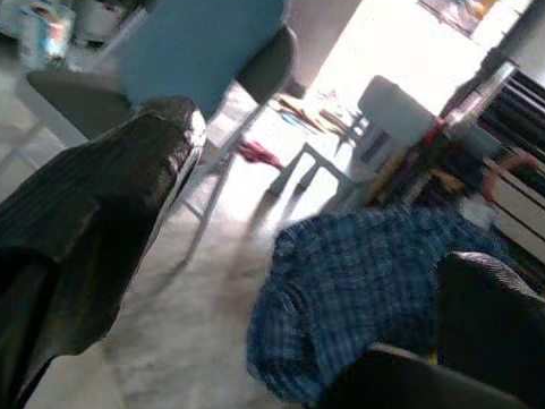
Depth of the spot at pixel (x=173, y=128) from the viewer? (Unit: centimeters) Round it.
8 cm
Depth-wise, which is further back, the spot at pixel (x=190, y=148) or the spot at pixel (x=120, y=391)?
the spot at pixel (x=120, y=391)
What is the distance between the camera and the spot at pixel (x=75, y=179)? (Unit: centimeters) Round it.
6 cm
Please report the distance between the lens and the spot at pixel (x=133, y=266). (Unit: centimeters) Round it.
7 cm
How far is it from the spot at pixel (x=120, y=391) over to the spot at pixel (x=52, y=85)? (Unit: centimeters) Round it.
66 cm
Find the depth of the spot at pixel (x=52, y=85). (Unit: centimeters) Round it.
99 cm
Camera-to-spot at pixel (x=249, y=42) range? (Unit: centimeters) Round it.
95 cm
